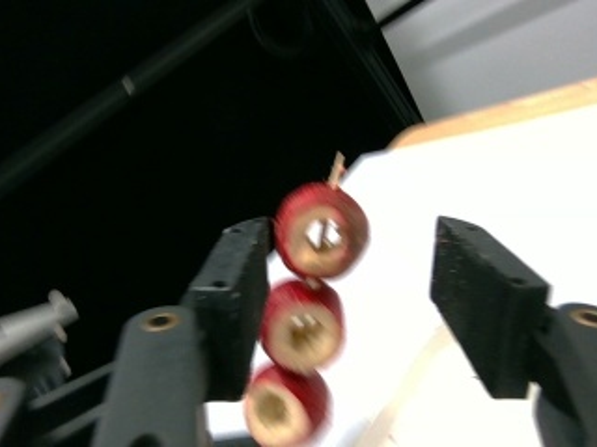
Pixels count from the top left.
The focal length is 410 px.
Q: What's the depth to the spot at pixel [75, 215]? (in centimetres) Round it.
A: It's roughly 115 cm from the lens.
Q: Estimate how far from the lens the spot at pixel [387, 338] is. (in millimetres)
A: The depth is 292 mm.
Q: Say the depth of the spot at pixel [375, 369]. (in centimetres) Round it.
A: That's 28 cm.
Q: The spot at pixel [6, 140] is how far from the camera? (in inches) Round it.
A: Approximately 42 in.
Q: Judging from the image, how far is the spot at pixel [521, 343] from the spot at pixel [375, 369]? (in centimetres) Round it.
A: I'd say 22 cm.
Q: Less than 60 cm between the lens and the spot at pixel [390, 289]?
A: Yes
